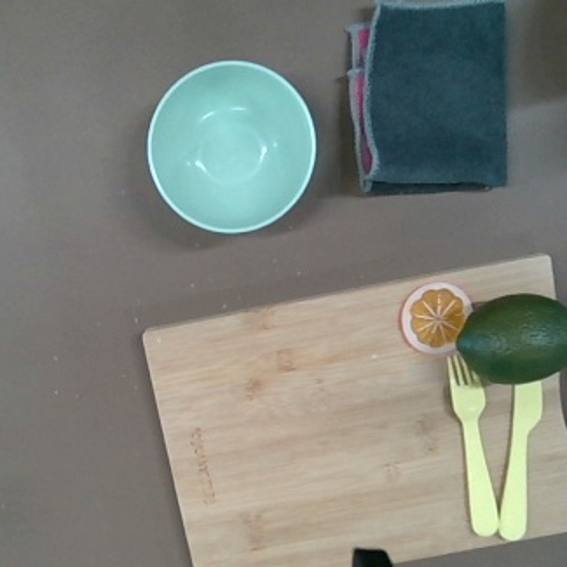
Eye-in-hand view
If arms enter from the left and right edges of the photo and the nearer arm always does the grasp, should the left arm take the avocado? no
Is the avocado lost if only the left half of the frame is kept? yes
